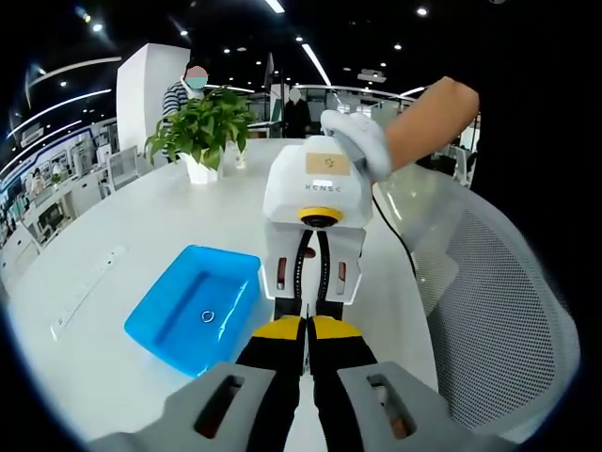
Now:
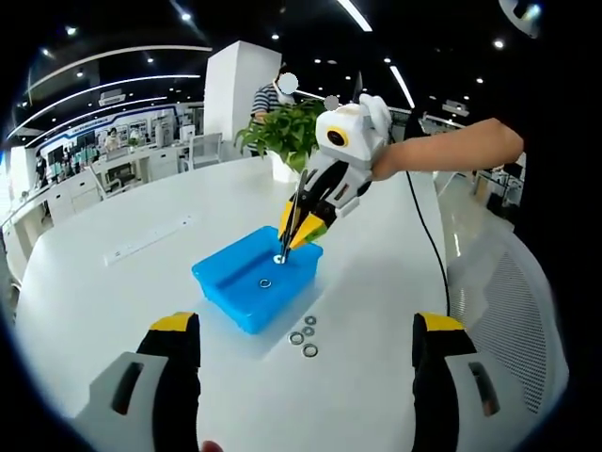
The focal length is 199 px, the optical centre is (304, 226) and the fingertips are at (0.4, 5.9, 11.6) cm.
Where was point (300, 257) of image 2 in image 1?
[237, 272]
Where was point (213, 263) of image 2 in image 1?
[145, 310]
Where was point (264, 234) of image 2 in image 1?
[189, 255]
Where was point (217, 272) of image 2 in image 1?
[153, 320]
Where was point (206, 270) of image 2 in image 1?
[140, 323]
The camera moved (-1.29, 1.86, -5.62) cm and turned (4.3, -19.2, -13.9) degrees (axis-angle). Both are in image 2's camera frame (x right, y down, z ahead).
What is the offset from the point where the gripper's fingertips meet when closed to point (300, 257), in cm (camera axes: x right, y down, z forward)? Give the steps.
In image 1: (237, 272)
Lens distortion: small
Without the rotation = (237, 272) rotated by (-4.3, 19.2, 13.9) degrees = (295, 276)
Parallax in y = 276 - 257 = 19 px
Pixels from centre = 276 - 226 = 50 px
Depth = (focal length * move down - pixels from centre * move ahead) / parallax = (199 * 1.86 - 50 * (-5.62)) / 19 = (370.14 - (-281)) / 19 = 651.14 / 19 = 34.3 cm
Right of the camera = (x - centre x) * depth / focal length = (300 - 304) * 34.3 / 199 = -0.7 cm
Down from the camera = (y - centre y) * depth / focal length = (257 - 226) * 34.3 / 199 = 5.3 cm
From the fingertips = (right, down, depth) - fingertips = (-0.7, 5.3, 34.3) - (0.4, 5.9, 11.6) = (-1.1, -0.6, 22.7) cm
Would the fingertips close on that exact spot? no
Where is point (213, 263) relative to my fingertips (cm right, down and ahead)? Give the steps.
In image 1: (145, 310)
Lens distortion: too large to triangulate
Depth ~ 27.0 cm
Right of the camera ~ -13.5 cm
Down from the camera ~ 5.5 cm
From the fingertips = (right, down, depth) - fingertips = (-13.5, 5.5, 27.0) - (0.4, 5.9, 11.6) = (-13.9, -0.4, 15.4) cm
Would the fingertips close on that exact spot? no
